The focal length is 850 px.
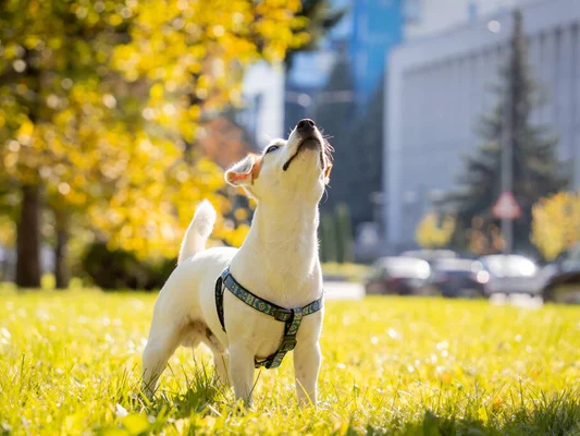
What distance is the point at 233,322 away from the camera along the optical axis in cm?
378

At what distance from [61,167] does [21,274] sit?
17.6ft

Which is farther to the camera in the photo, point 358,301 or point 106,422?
point 358,301

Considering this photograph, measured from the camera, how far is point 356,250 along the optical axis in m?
75.4

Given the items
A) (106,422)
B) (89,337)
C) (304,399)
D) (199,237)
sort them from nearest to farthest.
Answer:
(106,422) → (304,399) → (199,237) → (89,337)

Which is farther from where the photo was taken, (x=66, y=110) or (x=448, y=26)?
(x=448, y=26)

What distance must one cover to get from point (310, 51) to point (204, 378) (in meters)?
20.5

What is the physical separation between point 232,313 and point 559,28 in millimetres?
61823

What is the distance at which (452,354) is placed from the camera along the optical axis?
6.92 meters

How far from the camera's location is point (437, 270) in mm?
27947

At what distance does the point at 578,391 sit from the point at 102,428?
283 centimetres

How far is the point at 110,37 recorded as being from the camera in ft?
39.3

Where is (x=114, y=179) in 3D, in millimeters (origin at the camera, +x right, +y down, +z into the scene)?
(-2692, -594, 13073)

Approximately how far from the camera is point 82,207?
13.4 m

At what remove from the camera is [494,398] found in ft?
14.3

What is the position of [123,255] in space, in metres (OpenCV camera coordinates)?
(-3.90, 0.88, 19.95)

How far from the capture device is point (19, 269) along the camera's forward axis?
17.6 meters

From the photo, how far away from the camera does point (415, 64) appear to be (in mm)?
75389

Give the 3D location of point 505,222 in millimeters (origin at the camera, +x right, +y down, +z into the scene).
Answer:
(8817, 200, 35095)

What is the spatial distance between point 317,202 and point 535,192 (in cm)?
5007

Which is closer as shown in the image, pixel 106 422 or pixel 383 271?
pixel 106 422

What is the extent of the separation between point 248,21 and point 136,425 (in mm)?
9960

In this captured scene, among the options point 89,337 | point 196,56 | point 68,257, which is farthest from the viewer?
point 68,257
